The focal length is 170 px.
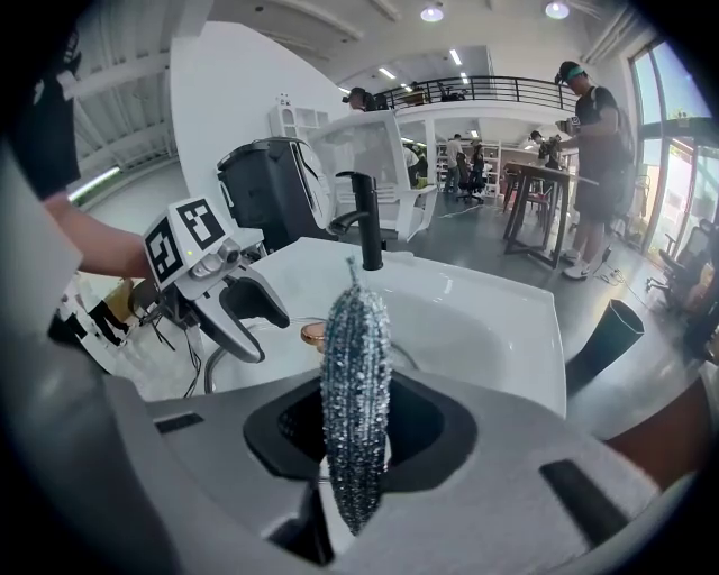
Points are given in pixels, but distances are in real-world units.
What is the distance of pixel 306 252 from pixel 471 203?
3.937m

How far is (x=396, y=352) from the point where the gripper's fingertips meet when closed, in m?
0.236

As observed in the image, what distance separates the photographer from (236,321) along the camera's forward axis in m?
0.157

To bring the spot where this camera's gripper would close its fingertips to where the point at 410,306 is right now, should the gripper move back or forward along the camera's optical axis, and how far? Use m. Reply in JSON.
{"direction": "forward", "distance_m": 0.172}

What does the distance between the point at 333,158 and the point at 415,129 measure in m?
5.204

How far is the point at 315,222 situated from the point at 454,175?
154.73 inches

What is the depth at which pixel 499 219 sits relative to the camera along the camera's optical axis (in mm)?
2126

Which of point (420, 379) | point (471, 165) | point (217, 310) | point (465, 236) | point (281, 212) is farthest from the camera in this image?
point (471, 165)

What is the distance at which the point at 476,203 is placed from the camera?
3085 millimetres

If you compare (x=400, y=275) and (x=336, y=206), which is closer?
(x=400, y=275)

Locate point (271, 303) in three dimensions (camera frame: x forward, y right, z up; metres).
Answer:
(0.223, -0.133, -0.033)

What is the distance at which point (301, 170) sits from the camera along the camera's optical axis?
1.126 metres

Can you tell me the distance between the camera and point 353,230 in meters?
0.850

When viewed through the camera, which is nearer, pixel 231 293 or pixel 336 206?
pixel 231 293

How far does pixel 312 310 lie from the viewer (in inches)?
16.70

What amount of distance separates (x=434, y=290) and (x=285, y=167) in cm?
128.5

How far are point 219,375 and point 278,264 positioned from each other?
35.8 cm

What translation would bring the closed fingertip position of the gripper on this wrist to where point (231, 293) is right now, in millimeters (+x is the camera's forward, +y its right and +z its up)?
(88, -173, 36)

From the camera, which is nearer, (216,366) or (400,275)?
(216,366)

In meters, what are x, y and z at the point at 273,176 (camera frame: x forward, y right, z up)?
(0.935, -0.600, 0.696)

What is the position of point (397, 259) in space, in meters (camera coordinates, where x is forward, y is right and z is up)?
(0.366, 0.075, 0.047)

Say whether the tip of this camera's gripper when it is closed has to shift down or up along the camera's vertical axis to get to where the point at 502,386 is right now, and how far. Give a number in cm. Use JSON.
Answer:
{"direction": "down", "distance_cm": 6.0}

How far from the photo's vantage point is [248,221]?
1.103 metres

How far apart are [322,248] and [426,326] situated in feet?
1.152

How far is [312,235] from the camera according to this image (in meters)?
1.365

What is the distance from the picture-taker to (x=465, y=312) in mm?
223

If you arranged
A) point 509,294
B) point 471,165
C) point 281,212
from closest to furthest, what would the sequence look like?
point 509,294, point 281,212, point 471,165
